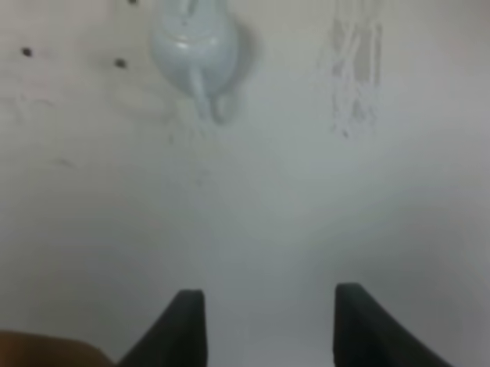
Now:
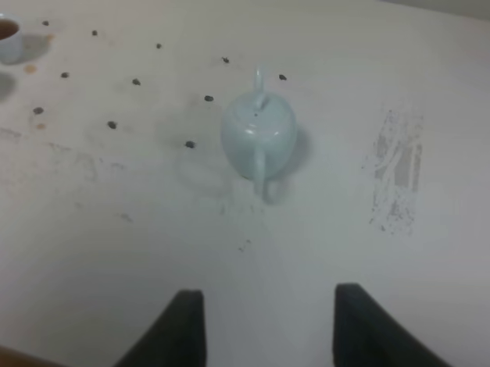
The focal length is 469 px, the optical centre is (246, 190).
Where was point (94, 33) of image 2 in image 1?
out of view
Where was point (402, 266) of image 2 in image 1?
[367, 172]
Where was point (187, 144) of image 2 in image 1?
[117, 62]
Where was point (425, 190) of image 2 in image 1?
[388, 80]
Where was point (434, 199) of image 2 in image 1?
[398, 90]
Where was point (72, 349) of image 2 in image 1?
[32, 314]
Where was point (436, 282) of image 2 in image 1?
[403, 183]
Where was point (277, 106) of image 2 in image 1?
[210, 9]
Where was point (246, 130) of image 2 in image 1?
[177, 44]
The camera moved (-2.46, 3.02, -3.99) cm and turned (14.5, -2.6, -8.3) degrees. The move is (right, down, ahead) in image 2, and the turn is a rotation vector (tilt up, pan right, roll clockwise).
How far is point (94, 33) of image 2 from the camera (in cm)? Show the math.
Match in image 1: out of view, so can't triangulate
Estimated depth ≈ 59.9 cm
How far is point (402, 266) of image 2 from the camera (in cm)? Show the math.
Match in image 1: (367, 172)
Lens distortion: small
With the camera's turn undone = (367, 172) rotated by (-14.5, 2.6, 8.3) degrees = (386, 313)
Shift in y = 313 - 266 = 47 px
Pixels from centre = 313 - 190 = 123 px
Depth = (focal length × move down - pixels from centre × move ahead) / shift = (469 × 3.02 - 123 × (-3.99)) / 47 = (1416.38 - (-490.77)) / 47 = 1907.15 / 47 = 40.6 cm
